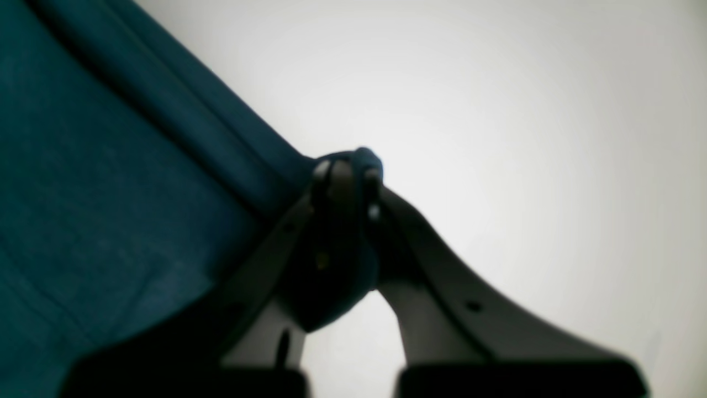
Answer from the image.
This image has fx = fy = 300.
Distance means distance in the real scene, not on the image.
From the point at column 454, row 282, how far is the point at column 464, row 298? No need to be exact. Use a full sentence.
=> Taking depth into account, the point at column 454, row 282 and the point at column 464, row 298 are 5 mm apart.
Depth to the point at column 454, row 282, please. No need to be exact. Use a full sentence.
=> The point at column 454, row 282 sits 65 mm from the camera.
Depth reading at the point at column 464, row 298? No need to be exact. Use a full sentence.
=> The distance from the camera to the point at column 464, row 298 is 61 mm.
